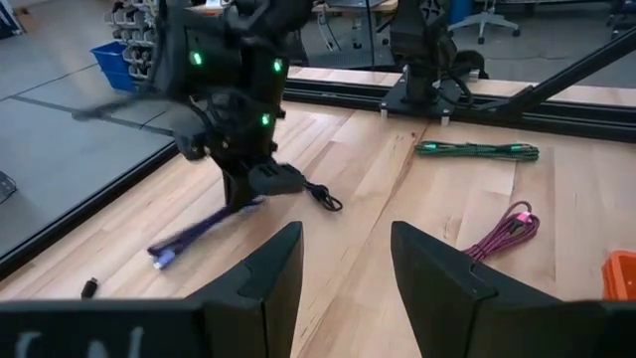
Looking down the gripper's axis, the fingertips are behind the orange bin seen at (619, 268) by 9.9 cm.
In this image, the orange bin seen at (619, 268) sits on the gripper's right.
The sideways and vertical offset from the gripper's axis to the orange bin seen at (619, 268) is 20.6 cm to the right and 8.2 cm down.
